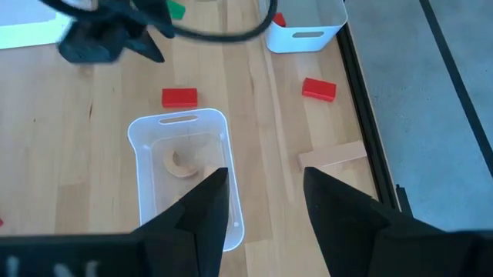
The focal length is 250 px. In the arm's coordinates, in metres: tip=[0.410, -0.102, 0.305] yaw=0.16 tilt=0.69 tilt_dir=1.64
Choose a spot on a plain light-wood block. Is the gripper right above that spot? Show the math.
Plain light-wood block: at (333, 155)
Going straight down, the gripper lands at: (238, 211)
Offset right in the image ≈ 0.165 m
Offset up in the image ≈ 0.094 m
Image right, in the arm's axes = (cos(yaw), sin(yaw)) = (cos(0.16), sin(0.16)) = (0.987, 0.159)
Image up, in the arm's axes = (-sin(yaw), cos(yaw)) = (-0.159, 0.987)
Move = offset right × image right + offset up × image up = 0.165 × (0.987, 0.159) + 0.094 × (-0.159, 0.987) = (0.148, 0.119) m
Goal = tip + move = (0.410, -0.102) + (0.148, 0.119) = (0.558, 0.017) m
Distance to move = √(0.148² + 0.119²) = 0.190 m
Lined up (within 0.02 m)? 0.190 ≥ 0.02, so no
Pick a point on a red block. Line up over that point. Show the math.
Red block: at (319, 89)
Going straight down, the gripper lands at: (238, 211)
Offset right in the image ≈ 0.150 m
Offset up in the image ≈ 0.219 m
Image right, in the arm's axes = (cos(yaw), sin(yaw)) = (cos(0.16), sin(0.16)) = (0.987, 0.159)
Image up, in the arm's axes = (-sin(yaw), cos(yaw)) = (-0.159, 0.987)
Move = offset right × image right + offset up × image up = 0.150 × (0.987, 0.159) + 0.219 × (-0.159, 0.987) = (0.113, 0.240) m
Goal = tip + move = (0.410, -0.102) + (0.113, 0.240) = (0.523, 0.138) m
Distance to move = √(0.113² + 0.240²) = 0.265 m
Lined up already (within 0.02 m)? 0.265 ≥ 0.02, so no
